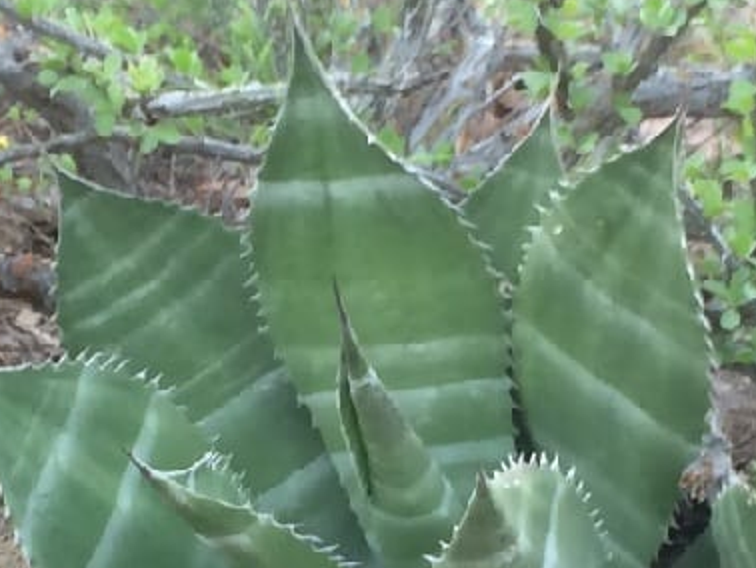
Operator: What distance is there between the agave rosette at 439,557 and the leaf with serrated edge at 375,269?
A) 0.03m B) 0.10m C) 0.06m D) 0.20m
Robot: D
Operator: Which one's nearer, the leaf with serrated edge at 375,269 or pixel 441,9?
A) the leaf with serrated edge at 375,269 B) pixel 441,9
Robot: A
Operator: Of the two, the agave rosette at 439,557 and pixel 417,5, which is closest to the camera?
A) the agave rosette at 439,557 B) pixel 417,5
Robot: A
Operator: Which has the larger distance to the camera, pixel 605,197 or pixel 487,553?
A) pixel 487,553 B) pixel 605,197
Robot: B
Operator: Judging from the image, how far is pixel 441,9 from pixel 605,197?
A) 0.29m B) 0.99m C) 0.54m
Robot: C
